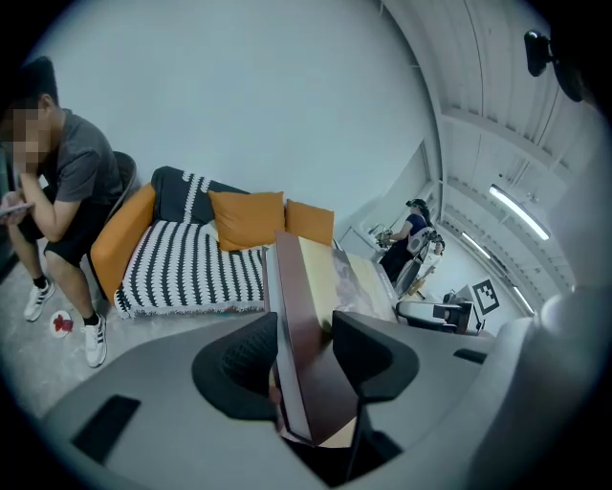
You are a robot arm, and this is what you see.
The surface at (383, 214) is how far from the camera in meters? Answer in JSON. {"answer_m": 2.64}
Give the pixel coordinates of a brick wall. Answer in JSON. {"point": null}
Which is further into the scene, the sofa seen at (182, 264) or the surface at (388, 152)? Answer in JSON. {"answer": "surface at (388, 152)"}
